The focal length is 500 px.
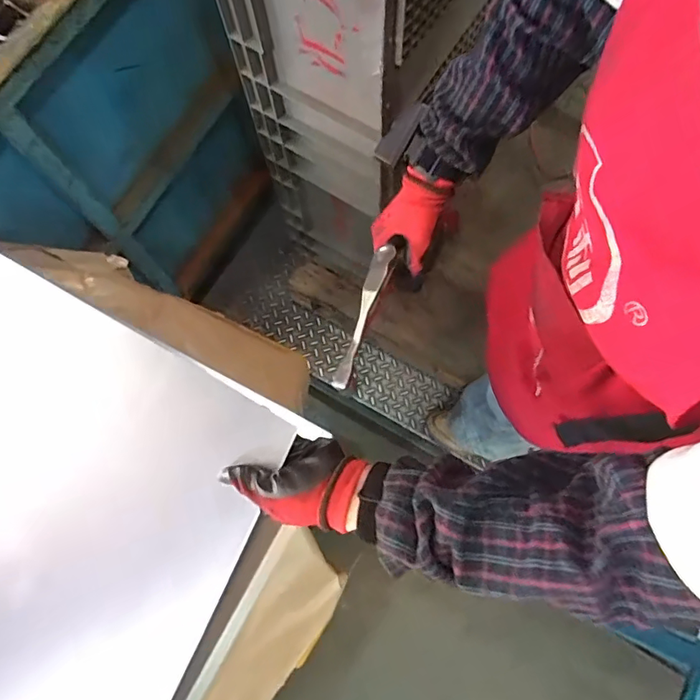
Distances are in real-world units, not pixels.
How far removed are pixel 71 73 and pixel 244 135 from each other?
57.2 cm

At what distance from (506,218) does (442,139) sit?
1.06 metres

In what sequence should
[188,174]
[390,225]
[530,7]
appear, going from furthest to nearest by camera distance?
1. [188,174]
2. [390,225]
3. [530,7]

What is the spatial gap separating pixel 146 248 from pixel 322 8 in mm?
988

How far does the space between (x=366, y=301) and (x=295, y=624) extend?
1.887 ft

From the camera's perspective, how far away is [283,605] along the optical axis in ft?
2.52

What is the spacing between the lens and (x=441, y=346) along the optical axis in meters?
1.21

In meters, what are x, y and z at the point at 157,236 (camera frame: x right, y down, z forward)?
(-0.550, -0.325, 1.421)

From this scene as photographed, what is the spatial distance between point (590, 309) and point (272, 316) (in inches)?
44.47

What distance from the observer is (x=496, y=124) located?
46.5cm

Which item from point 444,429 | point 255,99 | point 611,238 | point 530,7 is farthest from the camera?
point 444,429

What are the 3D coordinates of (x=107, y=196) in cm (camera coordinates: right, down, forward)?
(-58.8, -37.2, 120.7)

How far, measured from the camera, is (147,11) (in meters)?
1.04

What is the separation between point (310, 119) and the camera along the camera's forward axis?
770 mm

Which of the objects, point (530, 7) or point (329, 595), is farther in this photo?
point (329, 595)

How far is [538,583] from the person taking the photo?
314 millimetres

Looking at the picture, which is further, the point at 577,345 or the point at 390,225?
the point at 390,225

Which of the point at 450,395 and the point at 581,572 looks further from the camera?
the point at 450,395

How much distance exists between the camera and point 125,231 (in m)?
1.24

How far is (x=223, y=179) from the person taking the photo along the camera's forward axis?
1.50 m

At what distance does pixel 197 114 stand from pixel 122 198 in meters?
0.29

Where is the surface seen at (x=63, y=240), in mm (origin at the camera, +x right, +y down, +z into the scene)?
(-643, -246, 1118)

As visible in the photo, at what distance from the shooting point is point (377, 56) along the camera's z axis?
601 millimetres
